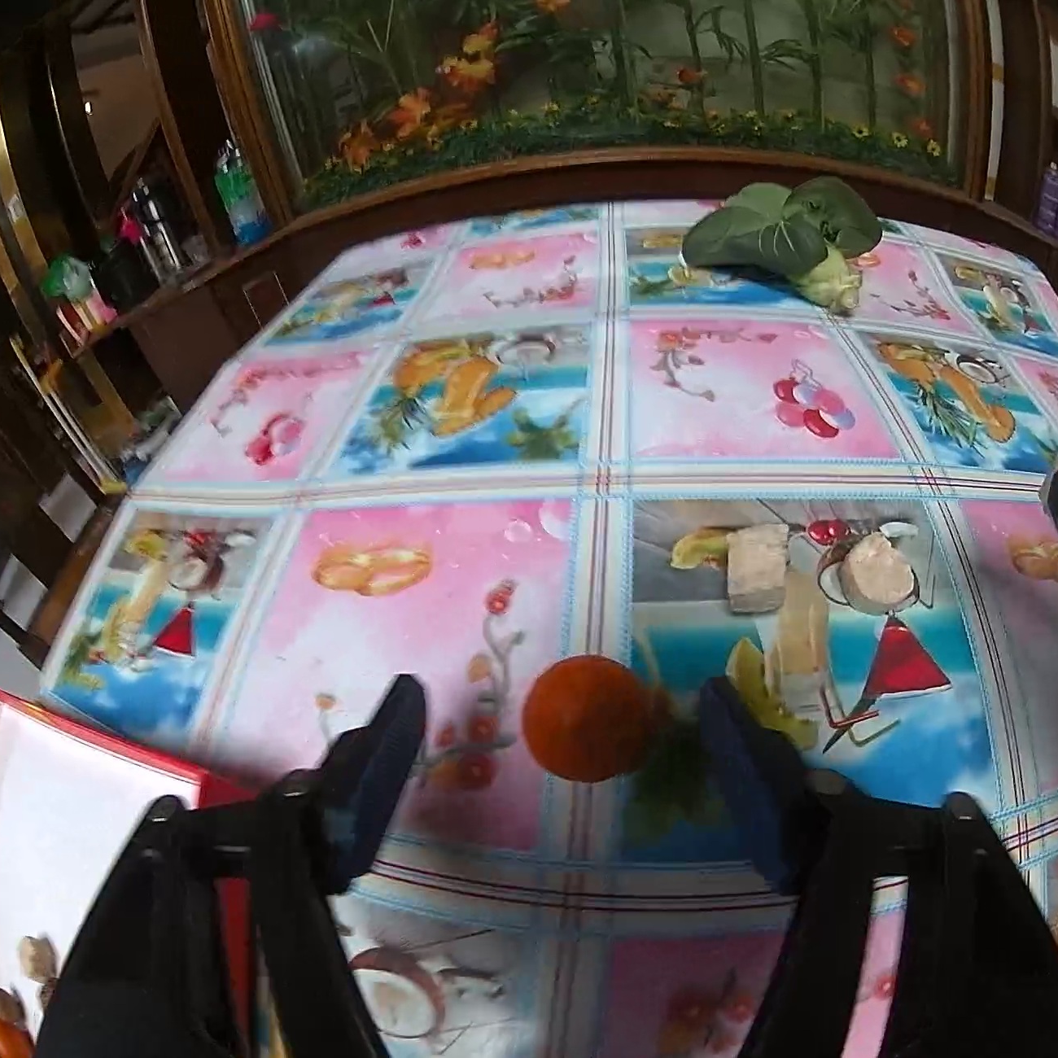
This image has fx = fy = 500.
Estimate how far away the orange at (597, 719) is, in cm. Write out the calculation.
Real size ≈ 3.2 cm
Opposite edges: (522, 719), (653, 719)
Apparent size = 653 − 522 = 131 px
Depth = focal length × real size ÷ apparent size = 500 × 3.2 ÷ 131 = 12.2 cm
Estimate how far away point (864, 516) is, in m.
0.170
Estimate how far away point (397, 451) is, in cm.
23.1
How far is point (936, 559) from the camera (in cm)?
15.4
